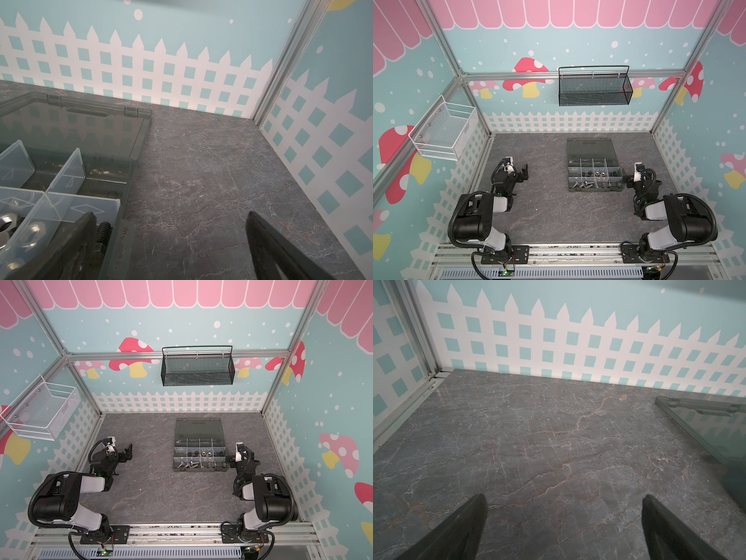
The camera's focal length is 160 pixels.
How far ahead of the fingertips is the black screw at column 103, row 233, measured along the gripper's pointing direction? 4.6 centimetres
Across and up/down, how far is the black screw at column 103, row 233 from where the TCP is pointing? left: 7.1 centimetres, down: 7.8 centimetres
